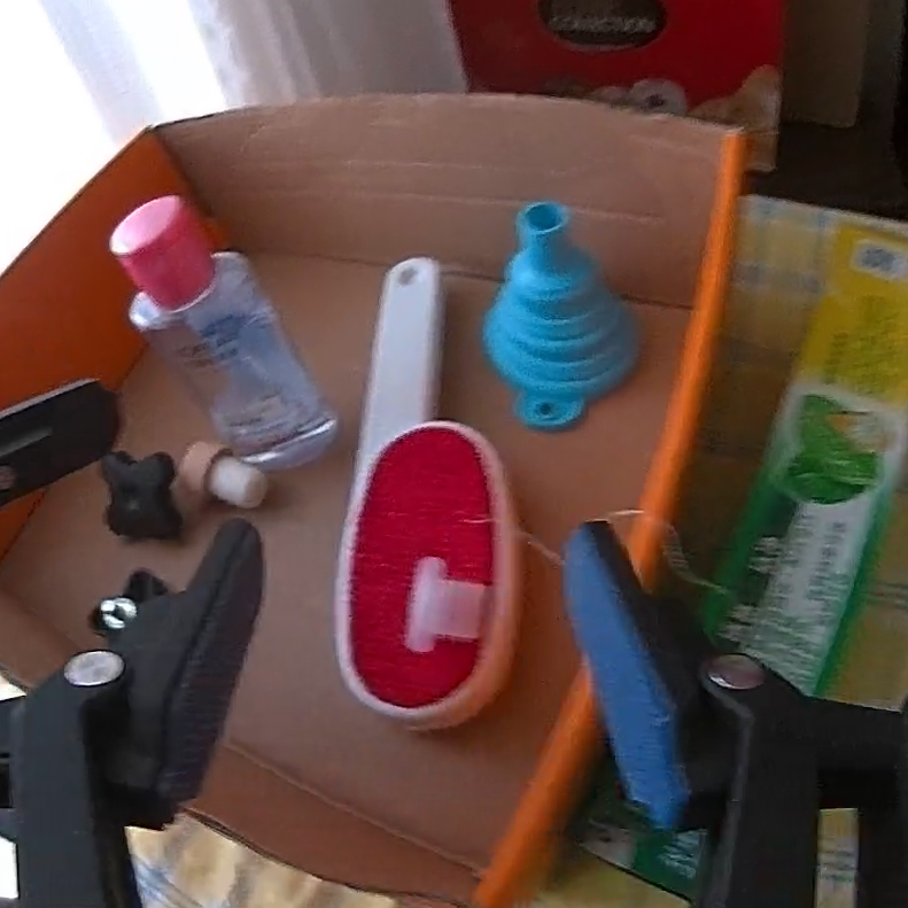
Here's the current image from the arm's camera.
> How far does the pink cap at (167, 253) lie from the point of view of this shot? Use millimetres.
The pink cap at (167, 253) sits about 213 millimeters away.
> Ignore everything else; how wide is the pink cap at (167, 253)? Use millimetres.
Approximately 28 millimeters.
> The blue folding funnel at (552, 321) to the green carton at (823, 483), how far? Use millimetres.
I'd say 121 millimeters.
